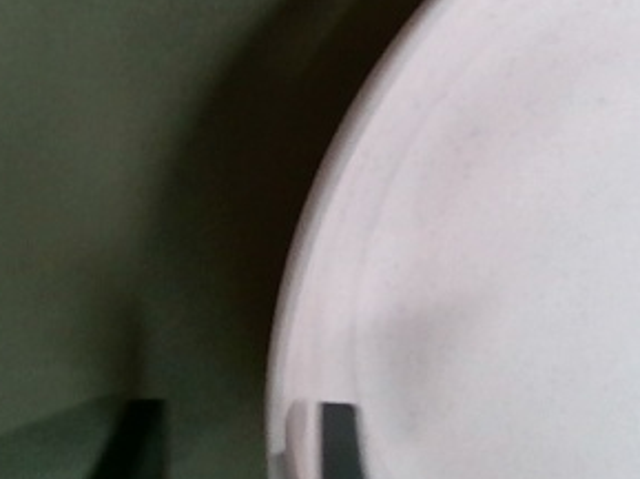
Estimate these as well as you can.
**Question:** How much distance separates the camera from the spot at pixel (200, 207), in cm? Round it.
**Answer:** Looks like 16 cm.

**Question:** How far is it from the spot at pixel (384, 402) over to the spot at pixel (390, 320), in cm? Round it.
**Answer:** The distance is about 2 cm.

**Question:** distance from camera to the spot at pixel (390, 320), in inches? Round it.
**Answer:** The depth is 7 in.

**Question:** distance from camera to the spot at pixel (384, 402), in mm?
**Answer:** 172 mm or so.

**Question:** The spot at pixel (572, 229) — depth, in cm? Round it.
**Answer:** It's about 18 cm away.

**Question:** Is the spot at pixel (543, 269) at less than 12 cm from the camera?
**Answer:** No

